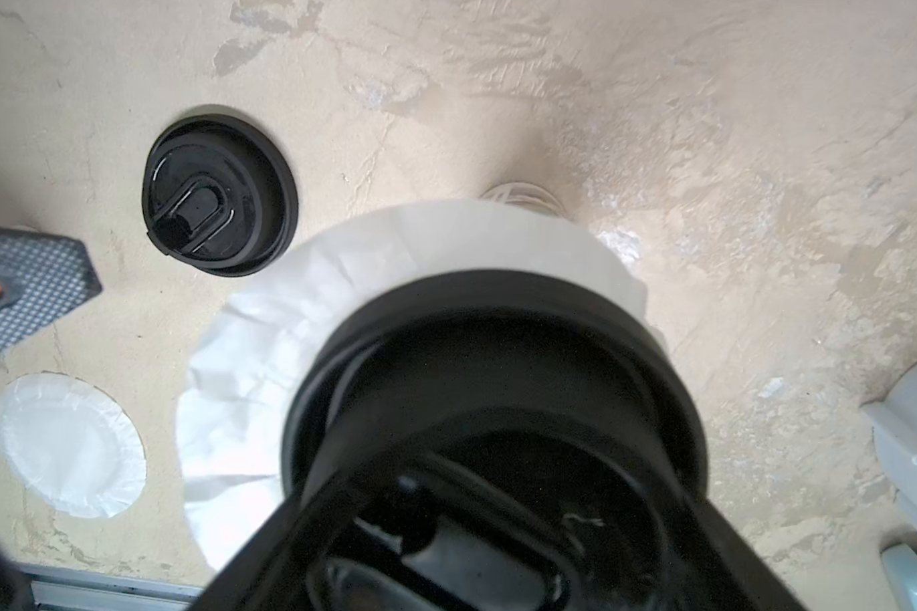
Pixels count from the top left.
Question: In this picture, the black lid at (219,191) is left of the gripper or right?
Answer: Left, as far as I can tell.

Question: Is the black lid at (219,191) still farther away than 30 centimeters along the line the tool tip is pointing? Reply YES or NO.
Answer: NO.

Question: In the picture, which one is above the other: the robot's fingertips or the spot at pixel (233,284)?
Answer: In the picture, the spot at pixel (233,284) is above the robot's fingertips.

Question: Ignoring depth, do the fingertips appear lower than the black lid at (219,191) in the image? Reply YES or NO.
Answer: YES.

